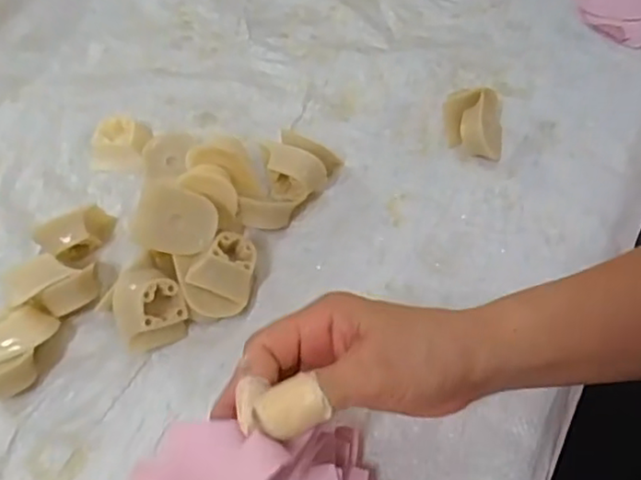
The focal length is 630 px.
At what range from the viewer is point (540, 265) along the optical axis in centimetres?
42.6

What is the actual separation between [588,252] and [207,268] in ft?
0.862

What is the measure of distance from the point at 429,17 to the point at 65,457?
456mm

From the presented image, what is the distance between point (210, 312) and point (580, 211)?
0.893 feet

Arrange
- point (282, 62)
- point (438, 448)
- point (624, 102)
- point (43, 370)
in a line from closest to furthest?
1. point (438, 448)
2. point (43, 370)
3. point (624, 102)
4. point (282, 62)

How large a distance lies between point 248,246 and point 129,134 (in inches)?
5.87

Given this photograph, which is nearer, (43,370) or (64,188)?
(43,370)

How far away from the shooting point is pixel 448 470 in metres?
0.359

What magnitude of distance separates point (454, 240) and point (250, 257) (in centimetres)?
14.4

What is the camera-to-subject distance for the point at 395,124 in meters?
0.515

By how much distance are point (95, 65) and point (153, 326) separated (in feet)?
0.963

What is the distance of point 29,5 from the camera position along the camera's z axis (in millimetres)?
596

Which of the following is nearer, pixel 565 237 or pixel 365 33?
pixel 565 237

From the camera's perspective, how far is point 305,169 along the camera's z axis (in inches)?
17.78

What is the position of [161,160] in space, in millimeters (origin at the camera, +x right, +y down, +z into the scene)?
(-115, -59, 491)

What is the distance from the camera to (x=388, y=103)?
0.527m

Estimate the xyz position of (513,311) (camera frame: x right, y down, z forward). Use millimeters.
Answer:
(98, 36, 307)

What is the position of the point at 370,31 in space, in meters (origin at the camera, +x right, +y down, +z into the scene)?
(0.047, -0.189, 0.571)

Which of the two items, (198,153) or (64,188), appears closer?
(198,153)

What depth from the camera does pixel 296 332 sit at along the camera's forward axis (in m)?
0.307

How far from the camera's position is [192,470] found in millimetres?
281

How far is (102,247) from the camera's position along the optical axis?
472 millimetres

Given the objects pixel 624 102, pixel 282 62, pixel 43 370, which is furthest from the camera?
pixel 282 62
